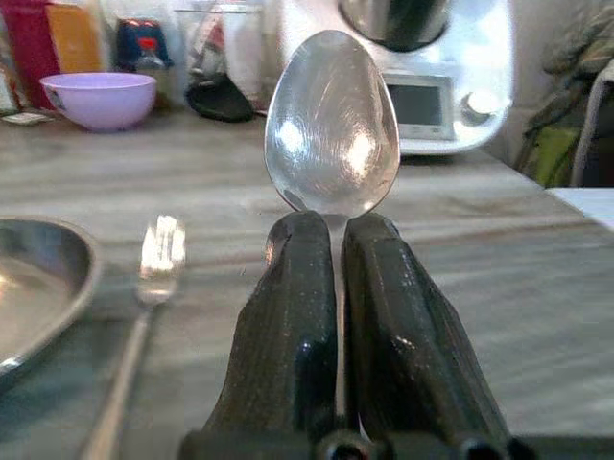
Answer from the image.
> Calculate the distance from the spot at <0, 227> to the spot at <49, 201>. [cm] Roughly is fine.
11
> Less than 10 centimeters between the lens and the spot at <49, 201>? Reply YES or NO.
NO
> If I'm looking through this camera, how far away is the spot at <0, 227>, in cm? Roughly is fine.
23
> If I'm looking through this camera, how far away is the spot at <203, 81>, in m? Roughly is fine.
0.60
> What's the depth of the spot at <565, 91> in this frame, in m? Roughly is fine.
0.66
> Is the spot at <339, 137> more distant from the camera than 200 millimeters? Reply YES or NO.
NO
